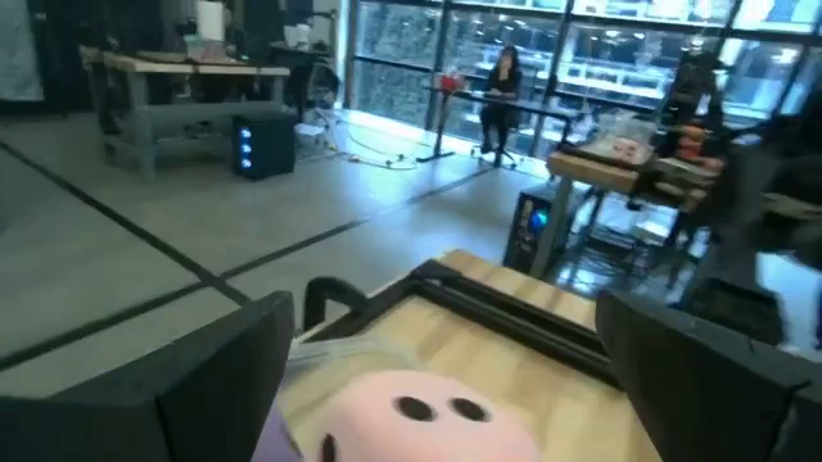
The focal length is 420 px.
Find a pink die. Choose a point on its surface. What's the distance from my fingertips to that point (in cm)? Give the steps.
Where the fingertips would meet: at (452, 307), depth ≈ 11.0 cm
Pink die: at (411, 415), depth ≈ 16.0 cm
Ahead = object depth - fingertip depth = 16.0 - 11.0 = 5.0 cm
Right of the fingertips ≈ -1.1 cm
Down from the fingertips ≈ 5.0 cm
Total distance = sqrt(ahead^2 + right^2 + down^2) = sqrt(5.0^2 + (-1.1)^2 + 5.0^2) = 7.2 cm
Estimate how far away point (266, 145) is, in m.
3.327
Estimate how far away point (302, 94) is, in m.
4.088
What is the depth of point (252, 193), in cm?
308.3
